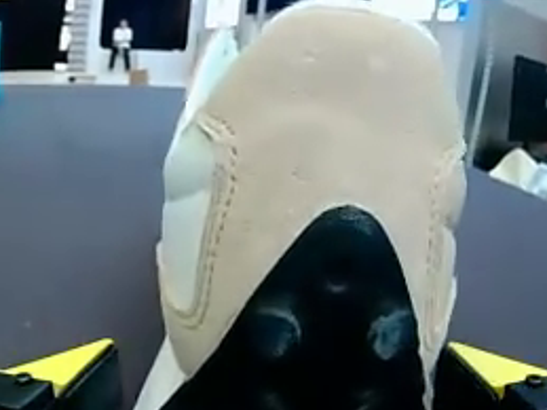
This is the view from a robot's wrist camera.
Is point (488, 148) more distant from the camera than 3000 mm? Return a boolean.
false
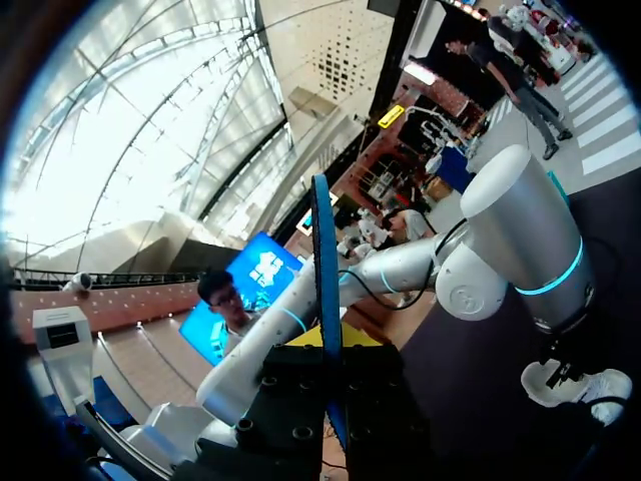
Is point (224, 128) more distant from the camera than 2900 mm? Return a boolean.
true
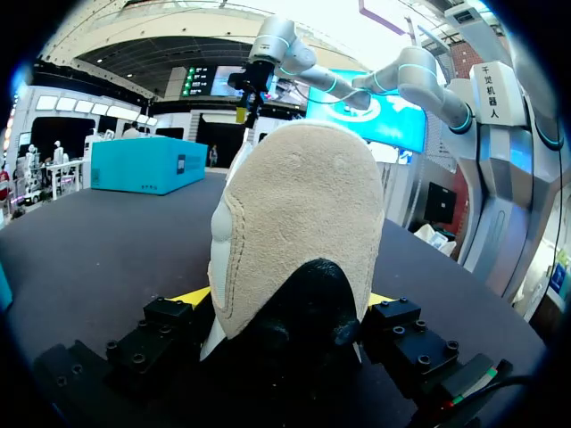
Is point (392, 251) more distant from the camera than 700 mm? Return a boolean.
false
